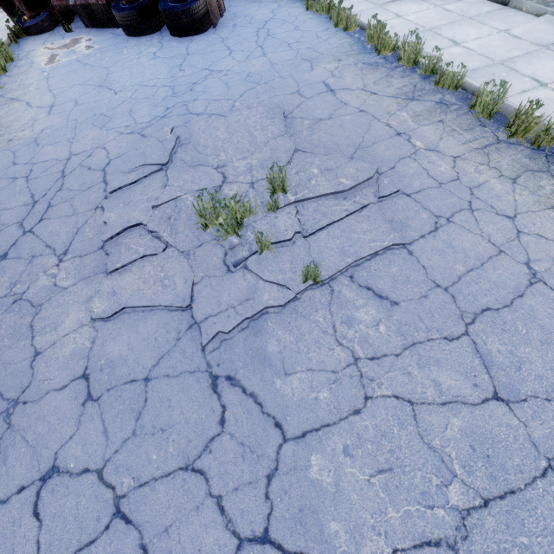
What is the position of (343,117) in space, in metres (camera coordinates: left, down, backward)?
(-1.07, -2.59, -4.50)

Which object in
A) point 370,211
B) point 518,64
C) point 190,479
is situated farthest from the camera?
point 518,64

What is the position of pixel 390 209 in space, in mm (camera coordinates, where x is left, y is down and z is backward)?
(-1367, -816, -3326)

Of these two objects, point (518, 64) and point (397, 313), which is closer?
point (397, 313)

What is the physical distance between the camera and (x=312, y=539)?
72.3 inches

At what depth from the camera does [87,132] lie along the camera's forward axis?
512cm

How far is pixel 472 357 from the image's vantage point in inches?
92.0

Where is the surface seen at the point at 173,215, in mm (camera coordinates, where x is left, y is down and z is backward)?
(1331, -785, -3564)

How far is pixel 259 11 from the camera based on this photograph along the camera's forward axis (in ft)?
25.7

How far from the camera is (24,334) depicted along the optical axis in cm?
293

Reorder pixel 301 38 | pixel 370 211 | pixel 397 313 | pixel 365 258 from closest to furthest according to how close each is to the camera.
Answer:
pixel 397 313, pixel 365 258, pixel 370 211, pixel 301 38

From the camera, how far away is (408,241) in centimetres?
304

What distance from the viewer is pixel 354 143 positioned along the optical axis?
409 cm

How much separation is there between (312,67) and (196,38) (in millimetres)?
3816

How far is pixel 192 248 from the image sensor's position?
10.9 feet

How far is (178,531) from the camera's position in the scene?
76.0 inches

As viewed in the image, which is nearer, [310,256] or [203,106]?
[310,256]

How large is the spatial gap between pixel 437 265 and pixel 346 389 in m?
1.60

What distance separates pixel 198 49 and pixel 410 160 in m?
6.22

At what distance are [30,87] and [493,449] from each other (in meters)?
10.5

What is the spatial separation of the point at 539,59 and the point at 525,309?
5229 millimetres

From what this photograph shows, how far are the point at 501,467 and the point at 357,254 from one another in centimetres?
202

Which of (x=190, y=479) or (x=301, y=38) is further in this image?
(x=301, y=38)
